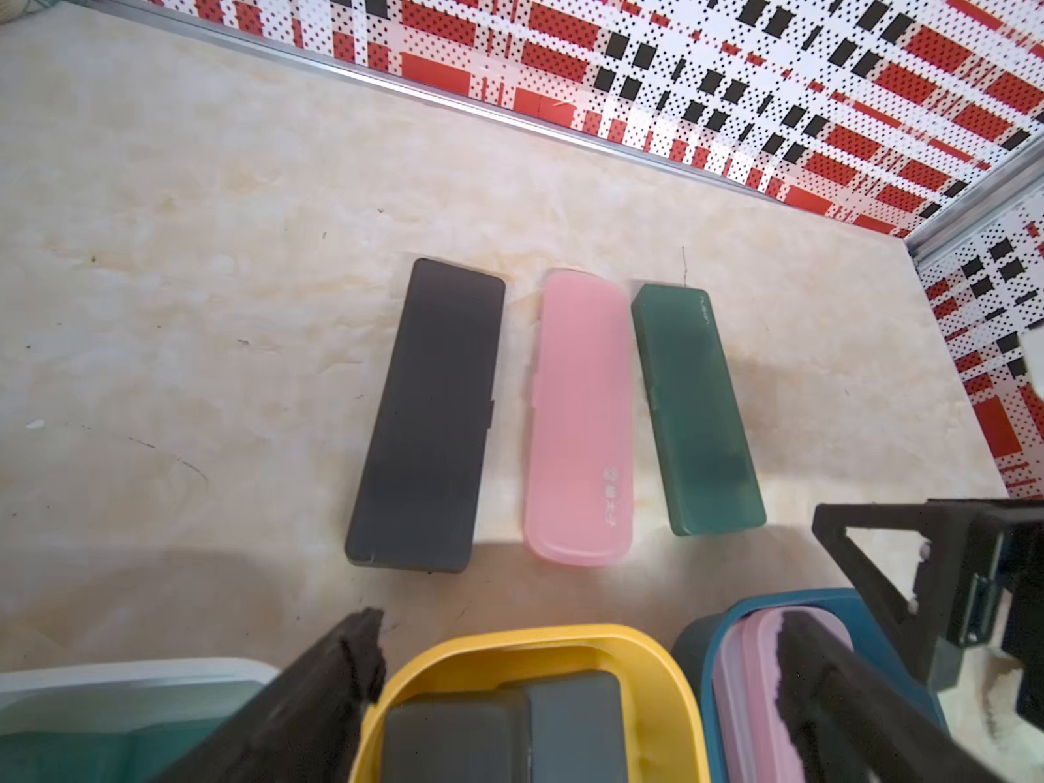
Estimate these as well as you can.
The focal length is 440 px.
For the blue tub at pixel (696, 645) to be centred across the width of the image, it must move to the left.
For the pink case at pixel (579, 493) to get to the black case at pixel (414, 517), it must be dragged across the image to the left.
The blue tub at pixel (696, 645) is the target; the vertical direction the black case at pixel (414, 517) needs to travel in the image is down.
Sliding the pink case at pixel (579, 493) over to the blue tub at pixel (696, 645) would move it in the image in this vertical direction: down.
